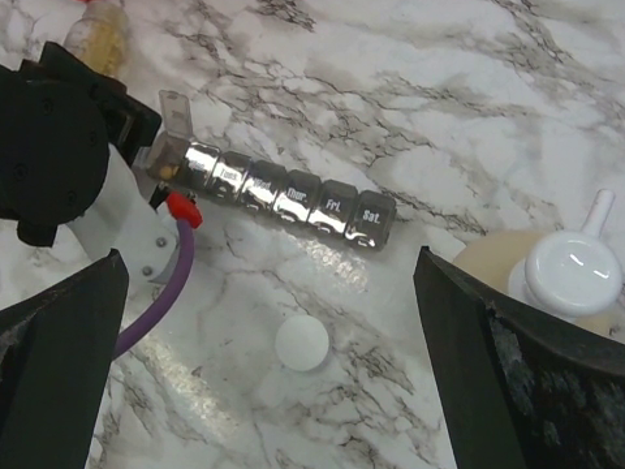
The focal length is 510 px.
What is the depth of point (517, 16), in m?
0.419
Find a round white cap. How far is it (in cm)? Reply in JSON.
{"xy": [302, 341], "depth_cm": 35.7}
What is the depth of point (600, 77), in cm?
38.8
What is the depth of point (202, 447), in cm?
35.5
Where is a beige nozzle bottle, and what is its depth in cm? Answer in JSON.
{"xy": [565, 271], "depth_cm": 16.8}
